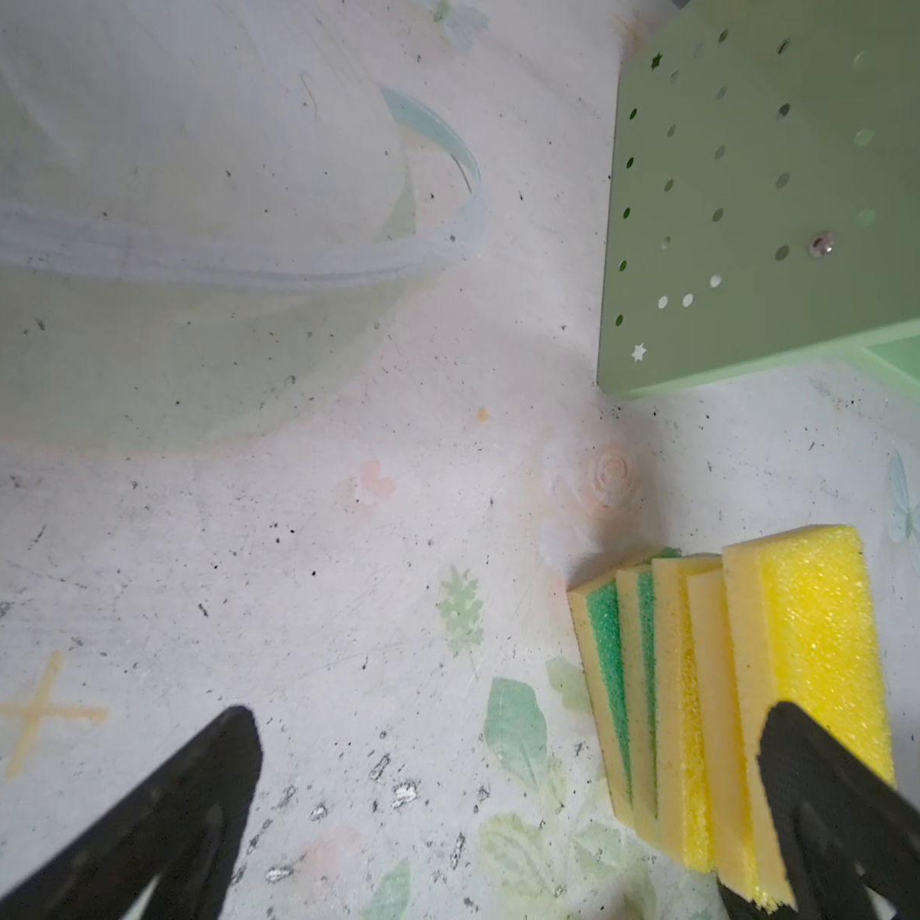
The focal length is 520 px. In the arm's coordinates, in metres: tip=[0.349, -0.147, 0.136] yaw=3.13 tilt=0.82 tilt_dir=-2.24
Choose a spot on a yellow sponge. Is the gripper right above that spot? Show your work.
Yellow sponge: at (682, 787)
Spot straight below the gripper: (327, 632)
Offset right in the image ≈ 0.131 m
Offset up in the image ≈ -0.063 m
Image right, in the arm's axes = (cos(yaw), sin(yaw)) = (cos(3.13), sin(3.13)) = (-1.000, 0.012)
Image up, in the arm's axes = (-sin(yaw), cos(yaw)) = (-0.012, -1.000)
Move = offset right × image right + offset up × image up = 0.131 × (-1.000, 0.012) + (-0.063) × (-0.012, -1.000) = (-0.130, 0.065) m
Goal = tip + move = (0.349, -0.147) + (-0.130, 0.065) = (0.219, -0.082) m
Length of the move = √((-0.130)² + 0.065²) = 0.145 m
Lined up (within 0.02 m)? 0.145 ≥ 0.02, so no
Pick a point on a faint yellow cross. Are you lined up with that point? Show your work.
Faint yellow cross: at (34, 711)
Spot straight below the gripper: (327, 632)
Offset right in the image ≈ -0.083 m
Offset up in the image ≈ -0.012 m
Image right, in the arm's axes = (cos(yaw), sin(yaw)) = (cos(3.13), sin(3.13)) = (-1.000, 0.012)
Image up, in the arm's axes = (-sin(yaw), cos(yaw)) = (-0.012, -1.000)
Move = offset right × image right + offset up × image up = -0.083 × (-1.000, 0.012) + (-0.012) × (-0.012, -1.000) = (0.083, 0.011) m
Goal = tip + move = (0.349, -0.147) + (0.083, 0.011) = (0.432, -0.136) m
Length of the move = √(0.083² + 0.011²) = 0.084 m
Lined up (within 0.02 m)? 0.084 ≥ 0.02, so no
